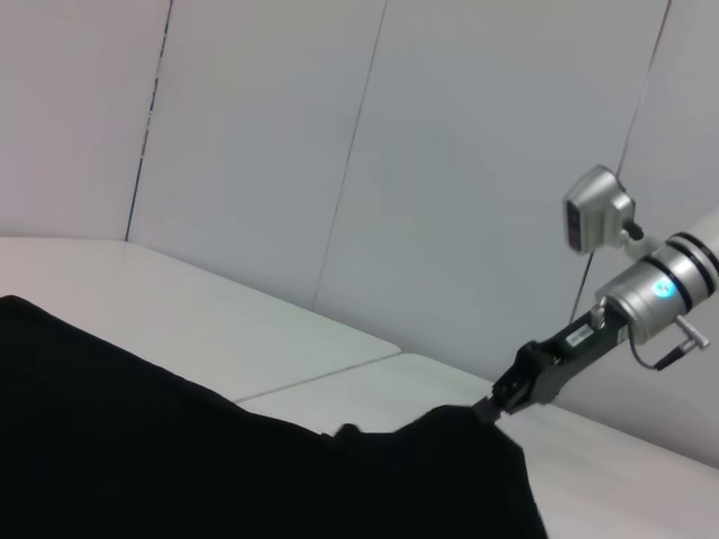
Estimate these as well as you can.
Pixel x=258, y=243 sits 1027 mm from the camera.
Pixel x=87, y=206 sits 1057 mm from the camera.
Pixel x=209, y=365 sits 681 mm from the camera.
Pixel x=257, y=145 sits 1016 mm from the camera.
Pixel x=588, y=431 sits 780 mm from the camera.
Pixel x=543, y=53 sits 837 mm from the camera.
